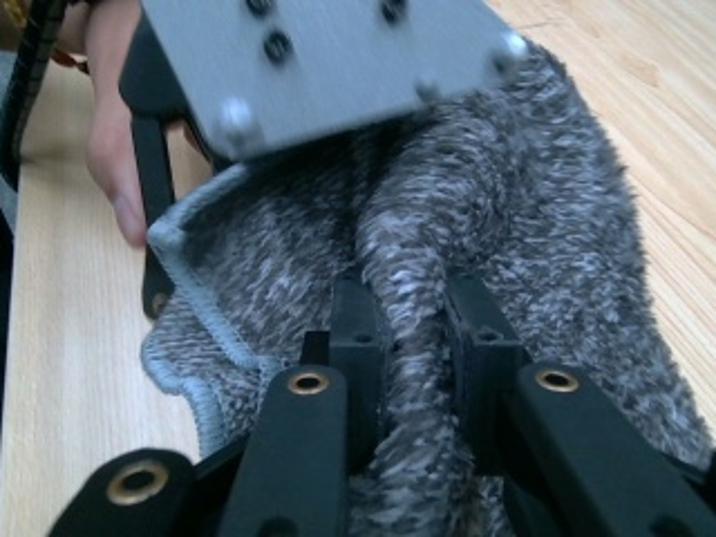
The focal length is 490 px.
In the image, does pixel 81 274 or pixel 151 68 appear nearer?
pixel 151 68

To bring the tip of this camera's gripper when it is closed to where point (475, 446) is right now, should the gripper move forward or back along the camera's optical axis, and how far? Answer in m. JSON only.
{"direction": "back", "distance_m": 0.035}

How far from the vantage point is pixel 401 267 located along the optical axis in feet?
0.305

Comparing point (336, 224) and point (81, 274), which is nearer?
point (336, 224)

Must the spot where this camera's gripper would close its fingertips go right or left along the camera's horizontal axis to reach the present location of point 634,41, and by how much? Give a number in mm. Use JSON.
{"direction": "right", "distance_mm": 208}

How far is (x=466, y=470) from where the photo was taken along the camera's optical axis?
0.078 meters

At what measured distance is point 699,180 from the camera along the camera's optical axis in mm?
294

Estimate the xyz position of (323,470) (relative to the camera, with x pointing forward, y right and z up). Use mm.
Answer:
(53, -4, -22)

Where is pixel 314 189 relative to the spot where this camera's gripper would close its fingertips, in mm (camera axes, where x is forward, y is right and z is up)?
(1, -20, 25)

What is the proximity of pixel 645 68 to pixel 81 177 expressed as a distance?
389mm

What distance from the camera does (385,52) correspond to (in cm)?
8.9

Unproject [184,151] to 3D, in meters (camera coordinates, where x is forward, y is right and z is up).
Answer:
(0.278, -0.099, 0.067)

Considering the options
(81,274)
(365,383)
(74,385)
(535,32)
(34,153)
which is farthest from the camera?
(535,32)

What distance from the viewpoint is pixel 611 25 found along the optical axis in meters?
0.389

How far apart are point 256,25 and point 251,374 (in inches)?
2.55

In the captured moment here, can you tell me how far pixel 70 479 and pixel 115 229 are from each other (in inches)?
4.64

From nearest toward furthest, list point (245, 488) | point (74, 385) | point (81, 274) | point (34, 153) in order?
1. point (245, 488)
2. point (74, 385)
3. point (81, 274)
4. point (34, 153)

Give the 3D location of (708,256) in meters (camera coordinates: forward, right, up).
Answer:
(0.260, 0.191, 0.007)

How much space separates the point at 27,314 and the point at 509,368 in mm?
220

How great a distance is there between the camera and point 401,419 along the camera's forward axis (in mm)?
79

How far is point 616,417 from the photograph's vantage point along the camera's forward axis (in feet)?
0.199

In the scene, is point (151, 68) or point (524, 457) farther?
point (151, 68)

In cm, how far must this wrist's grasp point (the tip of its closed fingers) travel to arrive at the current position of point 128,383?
14.3

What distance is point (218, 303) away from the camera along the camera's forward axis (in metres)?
0.100

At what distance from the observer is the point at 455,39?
0.298 ft

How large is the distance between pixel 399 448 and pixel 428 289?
30mm
